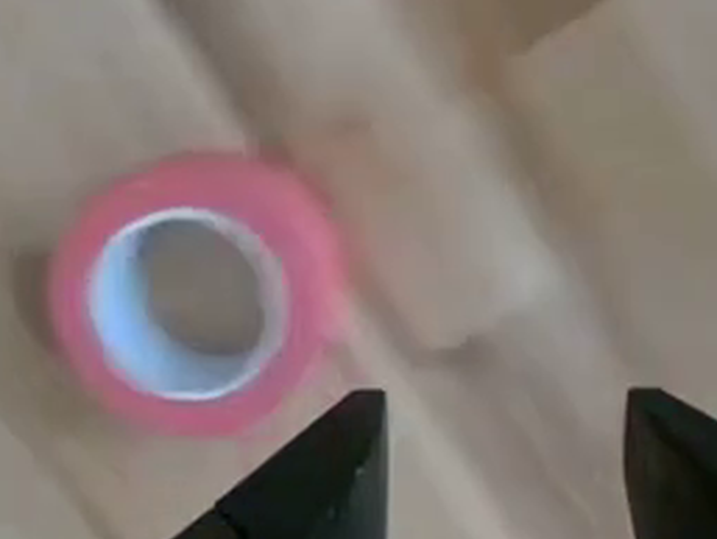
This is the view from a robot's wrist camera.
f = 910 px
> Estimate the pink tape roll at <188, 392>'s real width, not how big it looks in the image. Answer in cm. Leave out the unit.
6.7
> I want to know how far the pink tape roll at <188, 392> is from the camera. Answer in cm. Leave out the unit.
20.3
